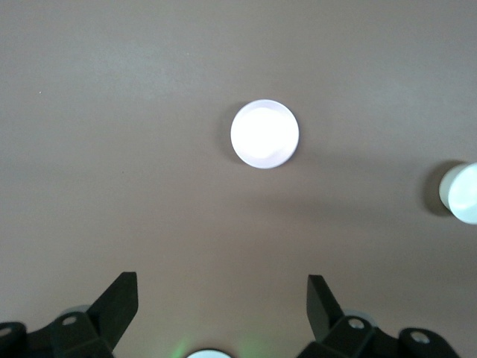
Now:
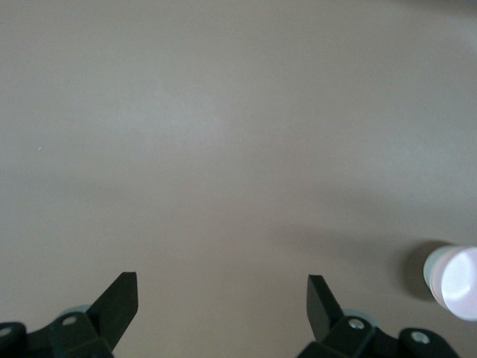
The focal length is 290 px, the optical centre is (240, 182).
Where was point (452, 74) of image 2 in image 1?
out of view
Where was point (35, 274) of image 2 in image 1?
[55, 228]
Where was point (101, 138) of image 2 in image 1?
[110, 77]
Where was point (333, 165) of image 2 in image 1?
[358, 93]
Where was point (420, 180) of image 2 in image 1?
[442, 104]
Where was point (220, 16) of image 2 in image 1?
out of view
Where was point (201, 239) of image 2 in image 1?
[227, 177]
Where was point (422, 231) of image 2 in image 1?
[441, 154]
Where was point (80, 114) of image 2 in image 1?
[83, 50]
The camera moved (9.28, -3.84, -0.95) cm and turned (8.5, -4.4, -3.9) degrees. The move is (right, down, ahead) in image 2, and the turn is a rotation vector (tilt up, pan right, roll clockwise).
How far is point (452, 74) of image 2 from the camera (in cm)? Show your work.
Match in image 1: out of view, so can't triangulate
Estimated depth: about 51.1 cm
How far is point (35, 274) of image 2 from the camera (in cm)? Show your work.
Match in image 1: (55, 228)
Lens distortion: small
Without the rotation = (55, 228) rotated by (-8.5, 4.4, 3.9) degrees = (76, 258)
Shift in x = 76 - 35 = 41 px
Pixels from centre = 76 - 240 = -164 px
Depth = (focal length * move right - pixels from centre * move ahead) / shift = (290 * 9.28 - (-164) * (-0.95)) / 41 = (2691.2 - 155.8) / 41 = 2535.4 / 41 = 61.8 cm
